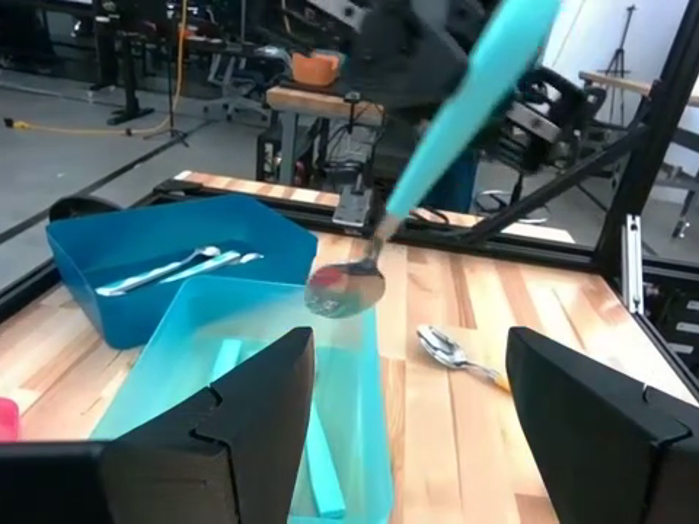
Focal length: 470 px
Query: What's the z-distance of the teal-handled spoon at (457, 124) from the camera?
[a] 47.1 centimeters
[b] 29.8 centimeters
[c] 18.8 centimeters
[d] 11.9 centimeters
Result: c
Query: What distance separates pixel (332, 399) from the camera?
[a] 18.6 centimeters
[b] 42.6 centimeters
[c] 28.2 centimeters
Result: b
Query: Please determine how far apart pixel (443, 417) and pixel (657, 265) are.
[a] 54.3 centimeters
[b] 38.3 centimeters
Result: a
Query: Depth-wise, pixel (657, 265) or pixel (443, 417): which comes first?
[a] pixel (443, 417)
[b] pixel (657, 265)
Result: a
Query: What's farther from the viewpoint: pixel (181, 147) or pixel (612, 463)?
[a] pixel (181, 147)
[b] pixel (612, 463)
Result: a
Query: Which is farther from the spot the photo was taken from, pixel (506, 470) or pixel (200, 149)?
[a] pixel (200, 149)
[b] pixel (506, 470)
Result: a
Query: Kindly provide the distance between pixel (181, 147) and the teal-handled spoon at (457, 124).
[a] 383.3 centimeters
[b] 776.4 centimeters
Result: a
